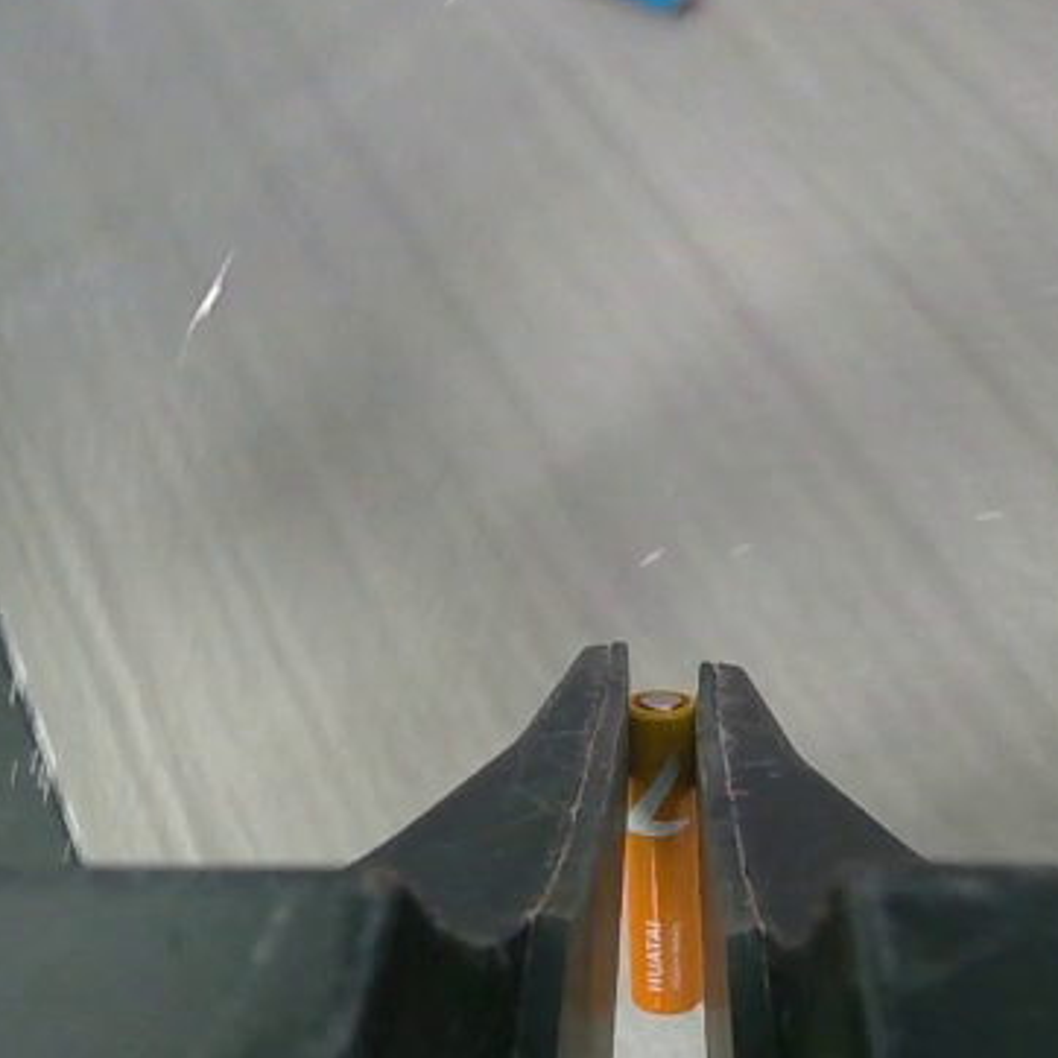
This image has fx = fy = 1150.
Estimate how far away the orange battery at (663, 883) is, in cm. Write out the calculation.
Actual size: about 4.0 cm
Edges: (663, 691), (663, 1012)
Size in the image = 1012 - 691 = 321 px
Distance from the camera = focal length * actual size / size in the image = 1150 * 4.0 / 321 = 14.3 cm
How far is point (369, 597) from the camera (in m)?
0.310
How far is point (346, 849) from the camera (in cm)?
29.0
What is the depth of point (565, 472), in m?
0.308
